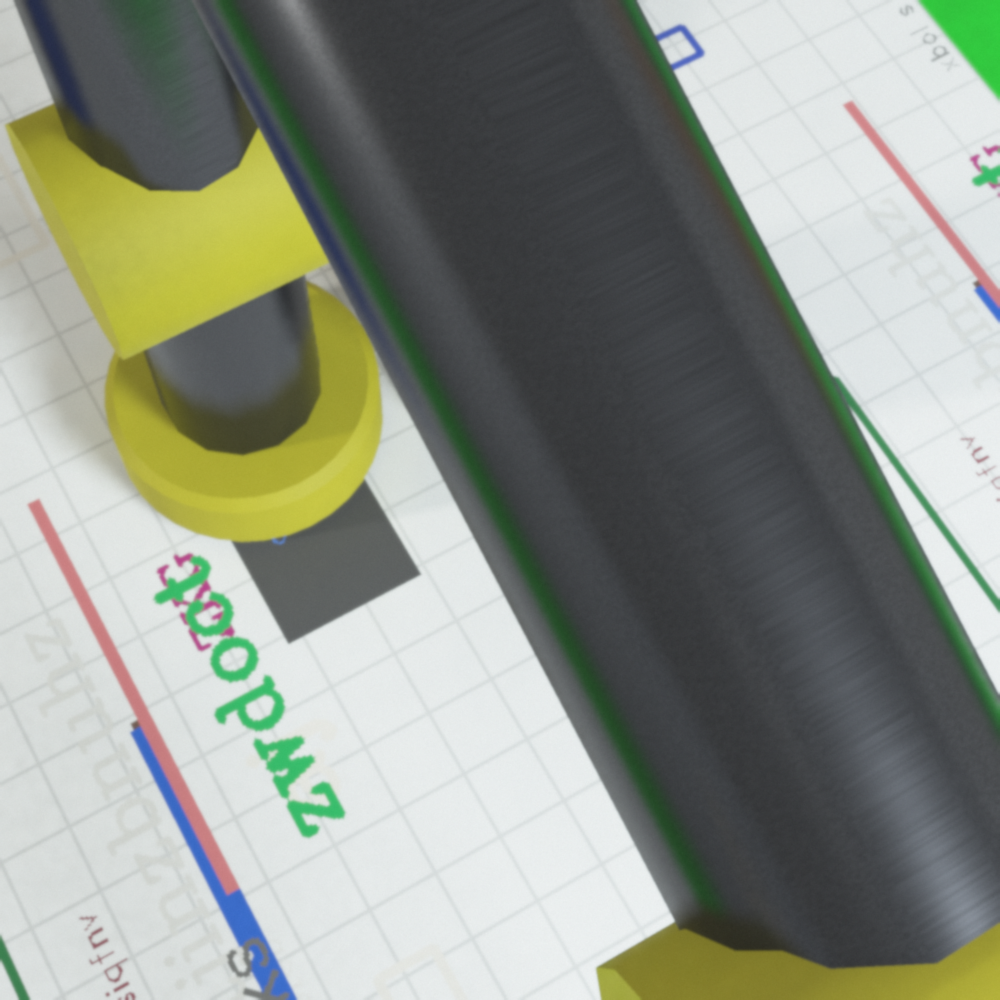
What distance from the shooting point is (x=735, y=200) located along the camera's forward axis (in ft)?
0.89

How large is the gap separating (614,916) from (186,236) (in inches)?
10.98

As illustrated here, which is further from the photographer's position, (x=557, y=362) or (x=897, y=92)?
(x=897, y=92)

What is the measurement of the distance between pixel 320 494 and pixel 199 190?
17.4cm

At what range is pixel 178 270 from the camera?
21.04 inches

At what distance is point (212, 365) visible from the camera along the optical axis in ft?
2.00

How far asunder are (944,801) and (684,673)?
4.0cm

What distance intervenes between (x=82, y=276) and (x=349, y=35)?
31.6 centimetres

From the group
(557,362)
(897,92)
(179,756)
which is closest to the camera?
(557,362)

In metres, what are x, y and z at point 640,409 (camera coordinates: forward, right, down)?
(0.252, 0.019, -0.012)

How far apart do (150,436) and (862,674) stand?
46.0cm

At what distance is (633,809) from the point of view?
27.1 centimetres

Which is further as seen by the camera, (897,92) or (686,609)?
(897,92)

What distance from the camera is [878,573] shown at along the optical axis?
260 mm

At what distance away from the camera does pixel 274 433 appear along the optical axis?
66.5cm

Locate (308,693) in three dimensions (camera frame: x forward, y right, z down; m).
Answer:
(0.673, -0.070, 0.071)

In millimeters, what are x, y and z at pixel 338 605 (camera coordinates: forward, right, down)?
(687, -60, 39)

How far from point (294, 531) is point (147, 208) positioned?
0.20 m

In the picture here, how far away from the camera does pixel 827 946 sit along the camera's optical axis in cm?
25.5

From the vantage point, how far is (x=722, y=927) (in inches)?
10.38

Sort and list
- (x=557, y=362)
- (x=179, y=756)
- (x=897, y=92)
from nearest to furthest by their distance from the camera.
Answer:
(x=557, y=362) → (x=179, y=756) → (x=897, y=92)

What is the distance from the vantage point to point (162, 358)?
0.62m

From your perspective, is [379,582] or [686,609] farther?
[379,582]
